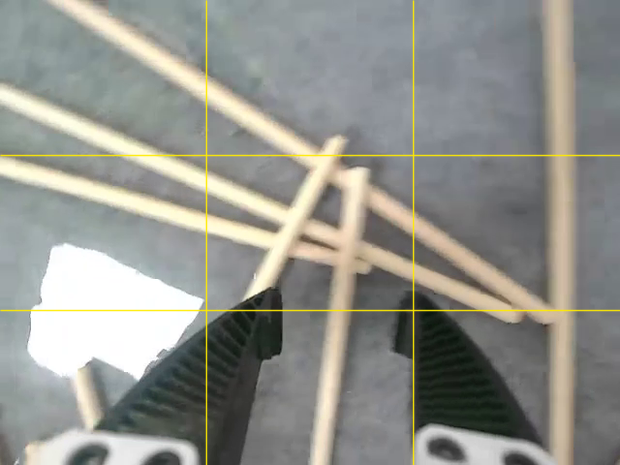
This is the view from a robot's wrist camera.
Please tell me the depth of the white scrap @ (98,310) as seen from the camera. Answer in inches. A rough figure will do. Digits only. 6
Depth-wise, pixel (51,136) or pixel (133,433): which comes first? pixel (133,433)
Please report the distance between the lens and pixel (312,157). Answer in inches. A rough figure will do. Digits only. 6
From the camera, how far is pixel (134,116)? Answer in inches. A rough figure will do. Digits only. 6
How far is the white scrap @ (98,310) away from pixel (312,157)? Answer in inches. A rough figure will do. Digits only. 4
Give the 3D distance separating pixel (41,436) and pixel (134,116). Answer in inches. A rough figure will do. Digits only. 5
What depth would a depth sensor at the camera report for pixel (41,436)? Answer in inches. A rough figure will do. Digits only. 6
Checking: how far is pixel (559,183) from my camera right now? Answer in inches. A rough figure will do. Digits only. 6
